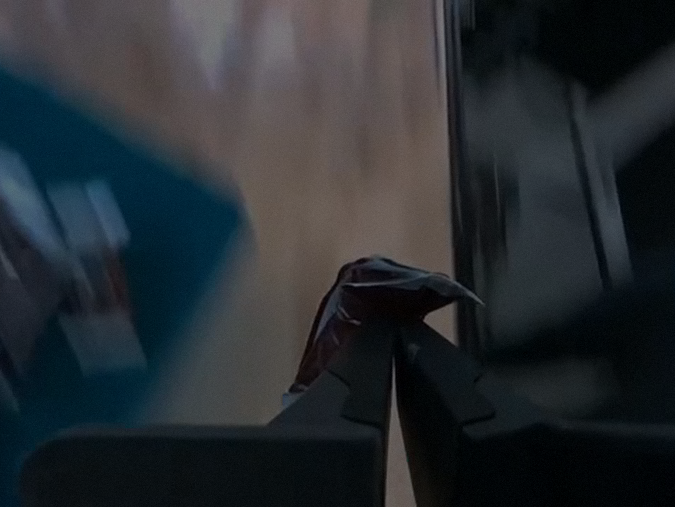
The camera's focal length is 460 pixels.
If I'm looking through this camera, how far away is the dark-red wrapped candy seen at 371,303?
0.104 m
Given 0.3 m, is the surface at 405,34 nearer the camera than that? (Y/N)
N
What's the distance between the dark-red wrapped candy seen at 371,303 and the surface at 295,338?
0.195 m
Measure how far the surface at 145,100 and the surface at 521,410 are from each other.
0.314 m
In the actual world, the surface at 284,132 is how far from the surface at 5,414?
0.243 m
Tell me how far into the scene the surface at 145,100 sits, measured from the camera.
0.307 m
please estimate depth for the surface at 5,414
0.209 m
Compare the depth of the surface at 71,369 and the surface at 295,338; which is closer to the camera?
the surface at 71,369
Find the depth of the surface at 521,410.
0.061 m
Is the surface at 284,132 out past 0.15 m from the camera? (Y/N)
Y
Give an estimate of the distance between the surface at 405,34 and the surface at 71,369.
0.425 m
